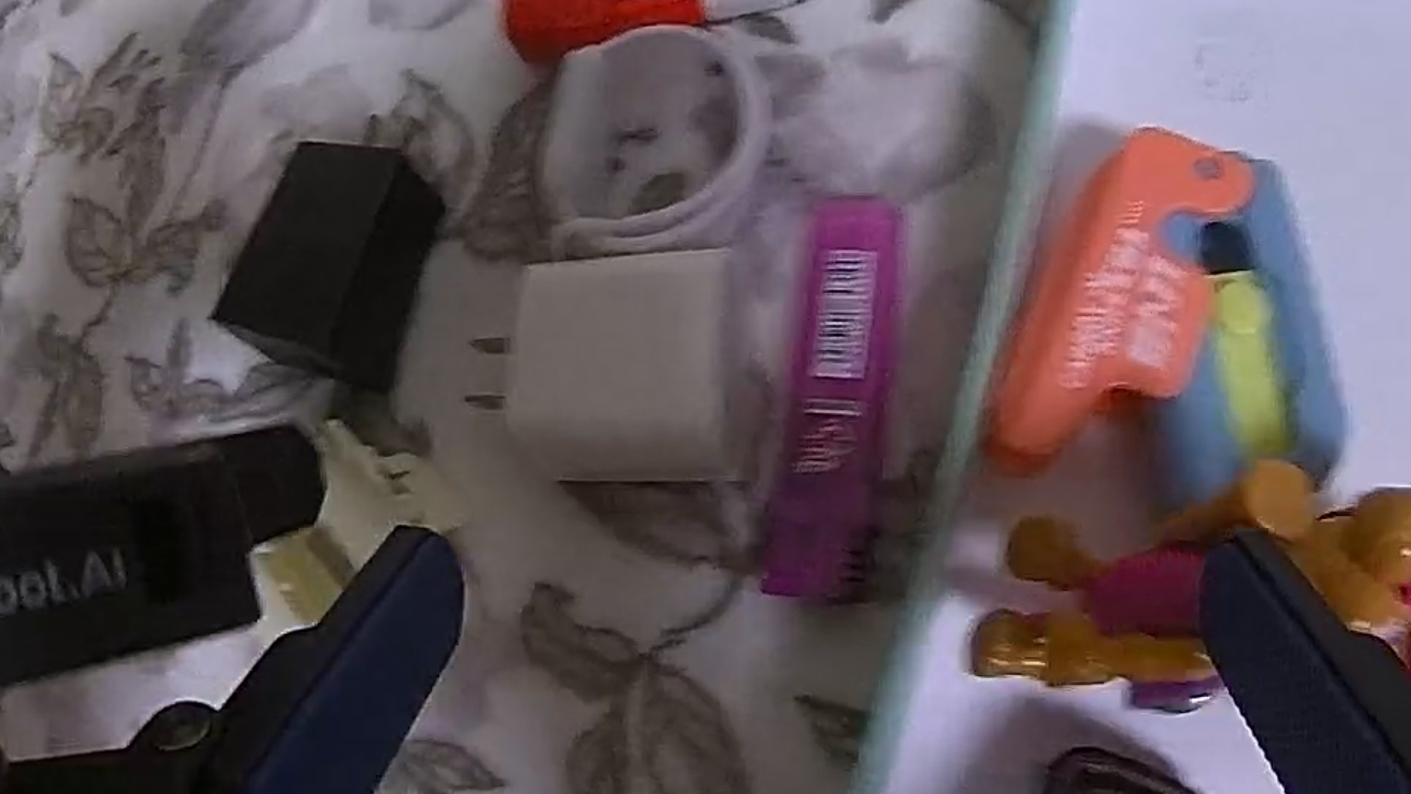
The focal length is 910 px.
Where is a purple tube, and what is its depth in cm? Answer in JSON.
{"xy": [837, 394], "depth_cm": 16.9}
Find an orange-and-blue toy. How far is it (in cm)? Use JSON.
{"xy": [1179, 303], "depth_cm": 15.2}
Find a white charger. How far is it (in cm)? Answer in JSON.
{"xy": [622, 371], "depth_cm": 15.9}
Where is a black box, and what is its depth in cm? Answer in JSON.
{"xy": [332, 283], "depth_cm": 17.4}
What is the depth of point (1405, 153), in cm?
17.9
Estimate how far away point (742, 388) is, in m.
0.175
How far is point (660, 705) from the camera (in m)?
0.157
